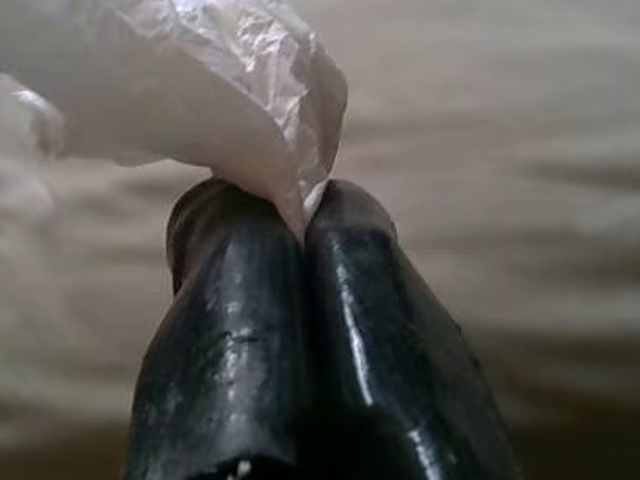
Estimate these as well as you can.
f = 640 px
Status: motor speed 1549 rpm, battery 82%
[request] Quick one: depth of point (192,29)? A rough figure will do.
[reply] 8 cm
[request] what is distance of point (47,229) to the camera
A rough figure will do.
[reply] 22 cm
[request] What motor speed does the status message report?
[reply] 1549 rpm
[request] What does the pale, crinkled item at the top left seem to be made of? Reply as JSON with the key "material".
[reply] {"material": "thin plastic"}
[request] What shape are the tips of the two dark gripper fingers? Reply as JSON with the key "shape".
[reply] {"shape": "rounded"}
[request] Where along the depth axis is the crumpled white tissue at pixel (109,68), counting from the camera? A rough figure will do.
[reply] 8 cm
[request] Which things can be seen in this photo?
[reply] Two shiny black gripper fingers, a crumpled whitish plastic sheet or bag, and a blurry beige background are in view.
